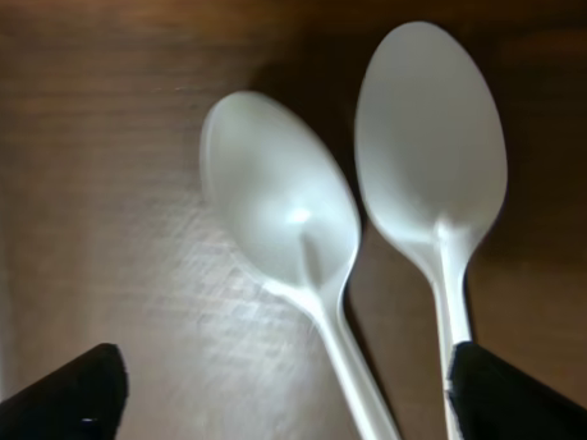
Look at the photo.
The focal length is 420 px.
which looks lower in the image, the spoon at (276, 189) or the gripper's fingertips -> the gripper's fingertips
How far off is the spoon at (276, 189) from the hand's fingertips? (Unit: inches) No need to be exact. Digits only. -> 2
